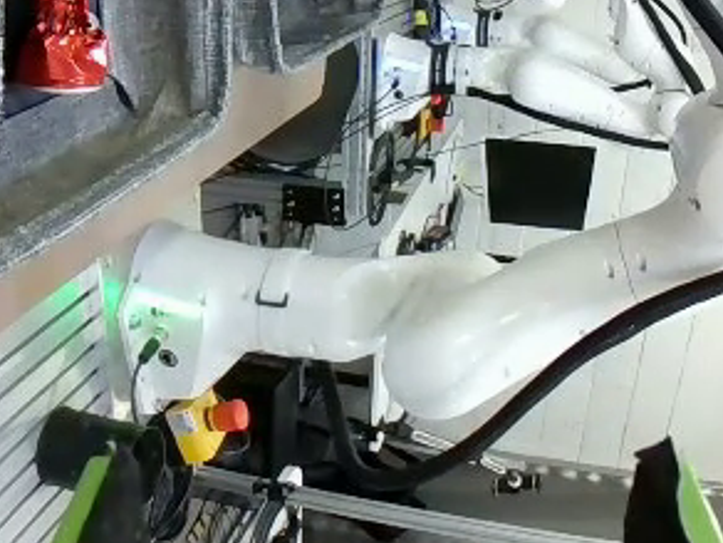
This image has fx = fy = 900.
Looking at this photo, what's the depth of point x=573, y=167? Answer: 264.7 centimeters
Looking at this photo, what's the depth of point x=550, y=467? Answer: 421.5 centimeters
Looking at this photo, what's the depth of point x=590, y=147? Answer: 260.9 centimeters
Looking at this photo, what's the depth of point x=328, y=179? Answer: 203.6 centimeters
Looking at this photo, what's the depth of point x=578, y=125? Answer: 193.0 centimeters
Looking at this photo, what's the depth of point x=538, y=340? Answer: 82.2 centimeters
